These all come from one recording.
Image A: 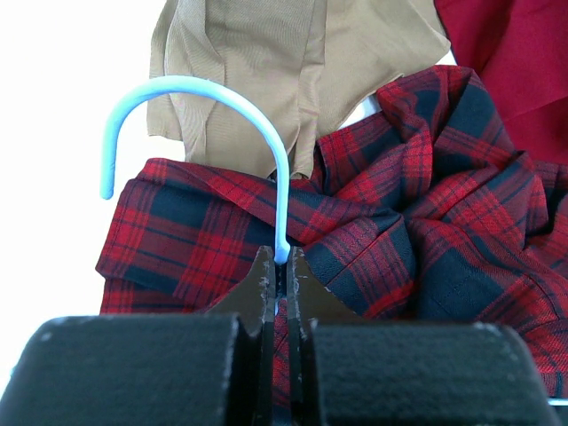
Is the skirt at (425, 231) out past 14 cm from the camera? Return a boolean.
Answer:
true
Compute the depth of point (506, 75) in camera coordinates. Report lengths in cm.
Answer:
about 31 cm
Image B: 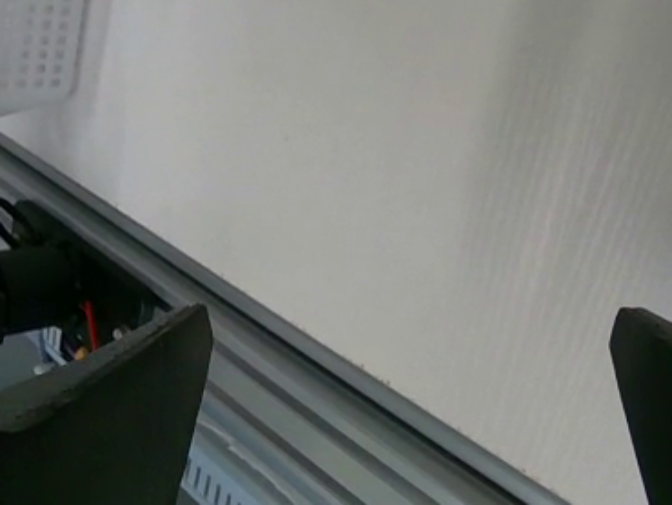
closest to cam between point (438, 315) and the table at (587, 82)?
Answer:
the table at (587, 82)
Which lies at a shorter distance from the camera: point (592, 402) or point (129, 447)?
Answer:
point (129, 447)
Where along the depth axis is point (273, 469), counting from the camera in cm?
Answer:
about 40 cm
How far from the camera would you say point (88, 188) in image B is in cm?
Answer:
about 56 cm
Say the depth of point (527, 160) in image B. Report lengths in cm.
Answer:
about 31 cm
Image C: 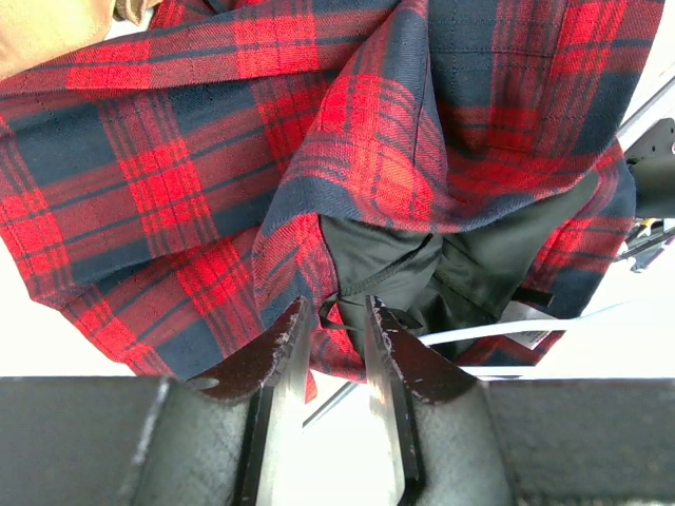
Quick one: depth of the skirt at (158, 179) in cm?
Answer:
about 22 cm
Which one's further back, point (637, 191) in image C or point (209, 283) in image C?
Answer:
point (637, 191) in image C
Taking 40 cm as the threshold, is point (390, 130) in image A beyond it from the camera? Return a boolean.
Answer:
false
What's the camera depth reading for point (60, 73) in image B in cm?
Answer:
about 52 cm
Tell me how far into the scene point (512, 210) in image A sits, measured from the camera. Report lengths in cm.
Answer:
about 26 cm
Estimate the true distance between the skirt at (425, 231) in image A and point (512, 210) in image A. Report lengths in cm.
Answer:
about 8 cm
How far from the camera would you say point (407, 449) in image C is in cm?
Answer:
about 6 cm
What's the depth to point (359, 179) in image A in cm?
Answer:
about 28 cm
